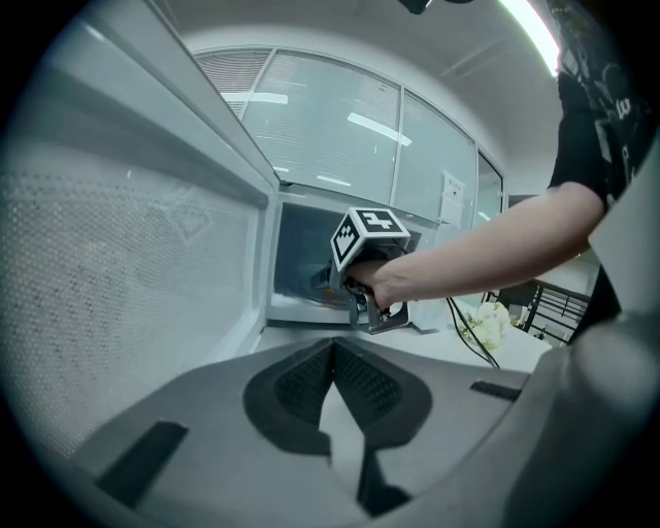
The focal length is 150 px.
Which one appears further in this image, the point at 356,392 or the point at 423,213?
the point at 423,213

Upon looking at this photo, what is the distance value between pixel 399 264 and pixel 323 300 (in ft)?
0.620

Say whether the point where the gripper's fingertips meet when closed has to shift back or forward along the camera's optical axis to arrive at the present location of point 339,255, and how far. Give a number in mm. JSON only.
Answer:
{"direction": "forward", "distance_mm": 104}

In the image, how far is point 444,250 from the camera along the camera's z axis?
0.478 ft

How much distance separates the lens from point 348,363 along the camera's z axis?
86 millimetres

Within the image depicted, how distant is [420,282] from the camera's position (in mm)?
158

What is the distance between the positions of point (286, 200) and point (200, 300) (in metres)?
0.189

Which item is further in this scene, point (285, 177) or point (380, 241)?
point (285, 177)

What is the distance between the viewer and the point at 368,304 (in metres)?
0.202

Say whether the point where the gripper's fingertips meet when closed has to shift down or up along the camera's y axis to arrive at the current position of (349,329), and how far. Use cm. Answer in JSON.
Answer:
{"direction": "down", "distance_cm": 8.4}

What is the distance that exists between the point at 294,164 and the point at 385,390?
101.9cm

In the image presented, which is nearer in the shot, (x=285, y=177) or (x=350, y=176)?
(x=285, y=177)

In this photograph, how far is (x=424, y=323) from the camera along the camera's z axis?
314mm

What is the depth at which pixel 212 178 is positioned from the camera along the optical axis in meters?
0.082

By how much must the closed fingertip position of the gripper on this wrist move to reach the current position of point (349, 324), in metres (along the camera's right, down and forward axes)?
(0.031, 0.079, 0.212)

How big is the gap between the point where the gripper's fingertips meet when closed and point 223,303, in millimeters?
114

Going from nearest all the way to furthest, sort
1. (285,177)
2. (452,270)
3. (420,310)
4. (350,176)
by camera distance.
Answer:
(452,270) → (420,310) → (285,177) → (350,176)

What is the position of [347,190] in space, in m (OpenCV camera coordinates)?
(0.101, -0.459, 0.921)

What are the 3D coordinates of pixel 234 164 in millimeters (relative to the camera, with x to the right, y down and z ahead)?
(-70, -72, 91)

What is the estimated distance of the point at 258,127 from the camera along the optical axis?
709 millimetres

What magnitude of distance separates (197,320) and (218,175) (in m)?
0.105

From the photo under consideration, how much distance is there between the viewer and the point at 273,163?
784 mm

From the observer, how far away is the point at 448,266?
0.139 meters

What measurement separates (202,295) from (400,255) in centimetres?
22.8

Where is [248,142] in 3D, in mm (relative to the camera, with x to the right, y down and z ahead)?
(-67, -97, 98)

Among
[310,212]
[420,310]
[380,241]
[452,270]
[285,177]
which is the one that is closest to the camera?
[452,270]

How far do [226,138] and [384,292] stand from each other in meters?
0.212
